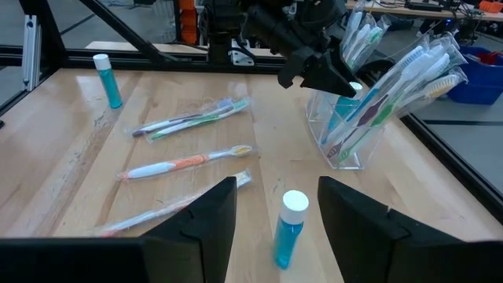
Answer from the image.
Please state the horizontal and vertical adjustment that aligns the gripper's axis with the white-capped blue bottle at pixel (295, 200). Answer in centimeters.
Right by 2.6 centimeters, then down by 6.6 centimeters.
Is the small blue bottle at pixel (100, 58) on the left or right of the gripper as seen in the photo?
Left.
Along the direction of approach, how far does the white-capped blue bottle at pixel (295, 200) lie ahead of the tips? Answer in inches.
3.5 inches.
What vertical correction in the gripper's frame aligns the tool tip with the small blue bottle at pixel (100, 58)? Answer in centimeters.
Up by 4.0 centimeters.
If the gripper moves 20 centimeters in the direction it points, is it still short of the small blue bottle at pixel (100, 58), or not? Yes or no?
Yes.
